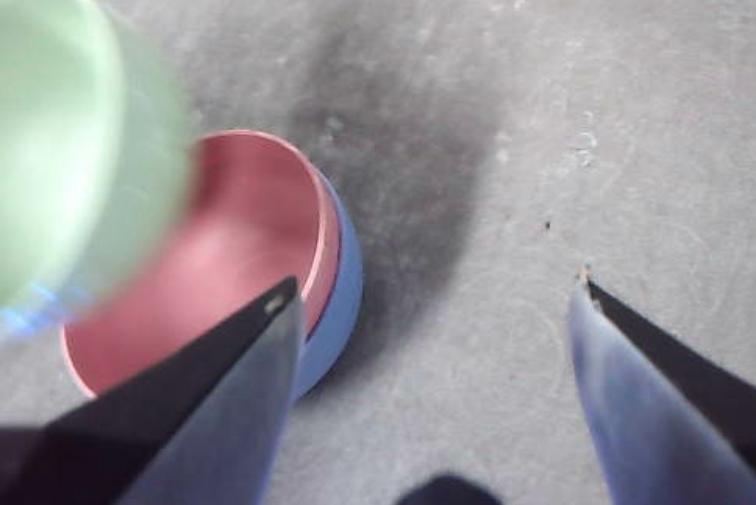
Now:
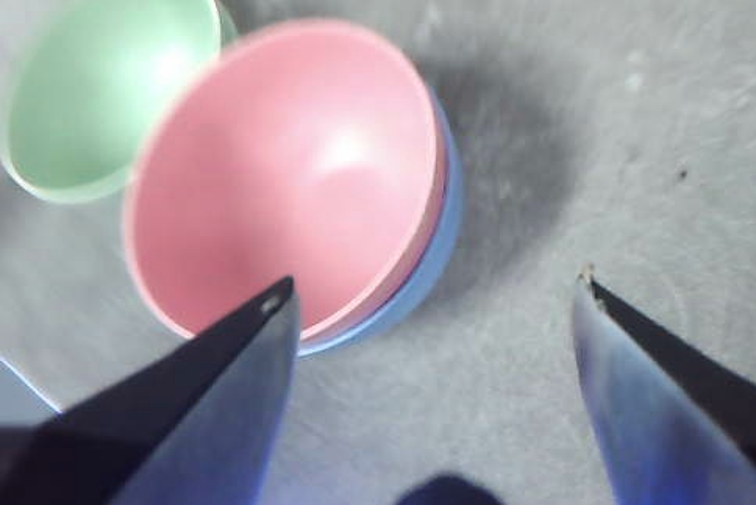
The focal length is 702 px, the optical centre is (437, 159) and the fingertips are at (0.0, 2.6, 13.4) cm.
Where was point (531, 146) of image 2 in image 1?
[423, 220]
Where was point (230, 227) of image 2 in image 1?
[155, 329]
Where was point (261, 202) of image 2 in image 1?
[183, 304]
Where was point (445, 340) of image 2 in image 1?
[362, 402]
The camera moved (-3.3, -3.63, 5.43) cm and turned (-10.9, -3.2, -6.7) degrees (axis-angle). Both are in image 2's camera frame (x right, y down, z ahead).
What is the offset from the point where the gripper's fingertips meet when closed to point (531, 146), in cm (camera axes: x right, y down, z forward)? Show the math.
In image 1: (423, 220)
Lens distortion: small
Corrected for the turn = (423, 220) rotated by (10.9, 3.2, 6.7) degrees = (463, 87)
Disparity in x = 463 - 531 = -68 px
Pixels from centre = 463 - 437 = 26 px
Depth = (focal length * move right - pixels from centre * move ahead) / disparity = (702 * (-3.3) - 26 * 5.43) / (-68) = (-2316.6 - 141.18) / (-68) = -2457.78 / (-68) = 36.1 cm
Right of the camera = (x - centre x) * depth / focal length = (531 - 437) * 36.1 / 702 = 4.8 cm
Down from the camera = (y - centre y) * depth / focal length = (146 - 159) * 36.1 / 702 = -0.7 cm
From the fingertips = (right, down, depth) - fingertips = (4.8, -0.7, 36.1) - (0.0, 2.6, 13.4) = (4.8, -3.3, 22.7) cm
Would the fingertips close on that exact spot? no
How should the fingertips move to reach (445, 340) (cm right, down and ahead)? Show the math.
In image 1: (362, 402)
Lens distortion: small
Corrected for the turn = (362, 402) rotated by (10.9, 3.2, 6.7) degrees = (385, 252)
Disparity in y = 252 - 340 = -88 px
Pixels from centre = 252 - 159 = 93 px
Depth = (focal length * move down - pixels from centre * move ahead) / disparity = (702 * (-3.63) - 93 * 5.43) / (-88) = (-2548.26 - 504.99) / (-88) = -3053.25 / (-88) = 34.7 cm
Right of the camera = (x - centre x) * depth / focal length = (445 - 437) * 34.7 / 702 = 0.4 cm
Down from the camera = (y - centre y) * depth / focal length = (340 - 159) * 34.7 / 702 = 8.9 cm
From the fingertips = (right, down, depth) - fingertips = (0.4, 8.9, 34.7) - (0.0, 2.6, 13.4) = (0.4, 6.3, 21.3) cm
Would the fingertips close on that exact spot? no
